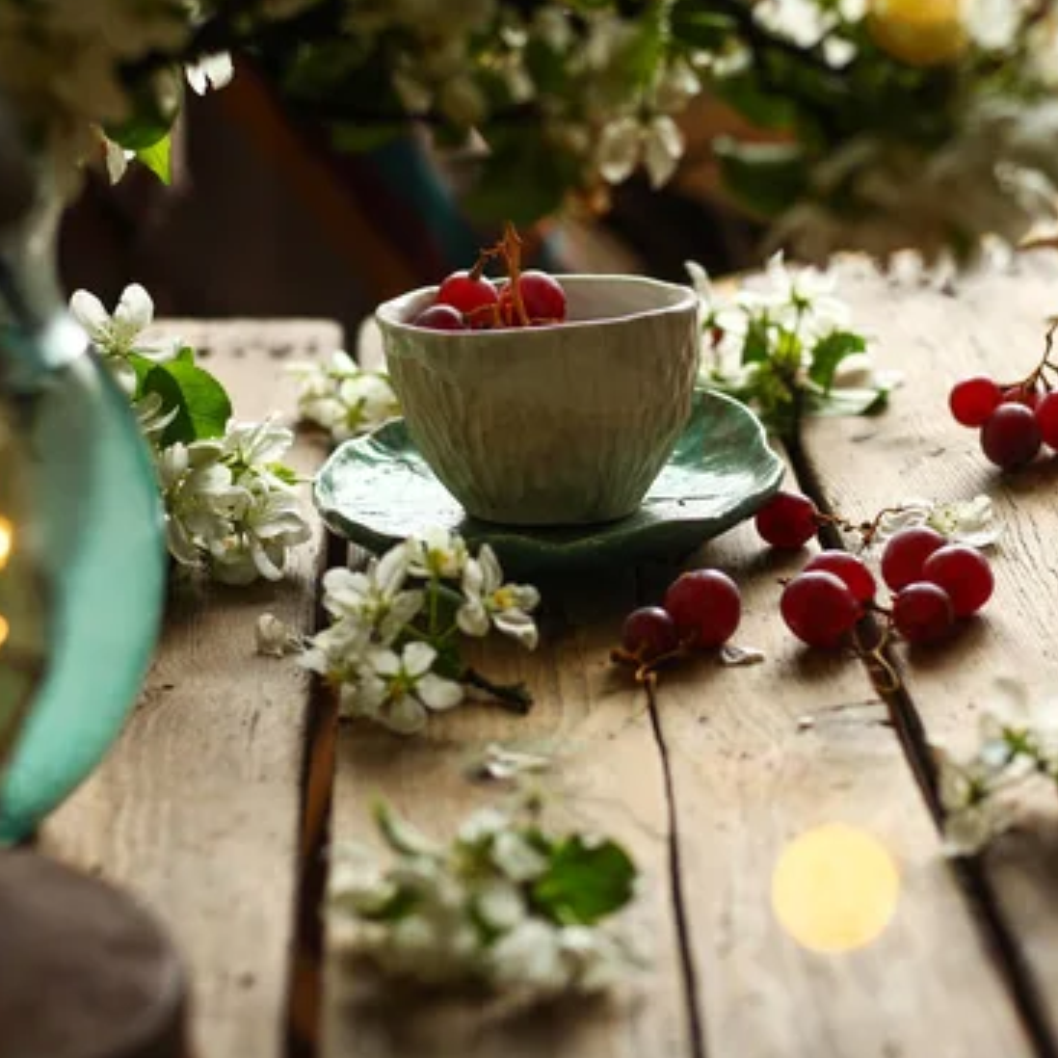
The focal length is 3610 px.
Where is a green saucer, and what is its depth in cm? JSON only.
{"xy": [663, 521], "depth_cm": 110.3}
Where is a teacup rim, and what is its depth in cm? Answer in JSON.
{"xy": [570, 325], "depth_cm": 106.9}
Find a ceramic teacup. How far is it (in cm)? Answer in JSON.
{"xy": [550, 400], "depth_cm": 107.8}
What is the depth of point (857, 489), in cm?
120.2
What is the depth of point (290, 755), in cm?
98.8
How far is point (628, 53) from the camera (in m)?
0.864
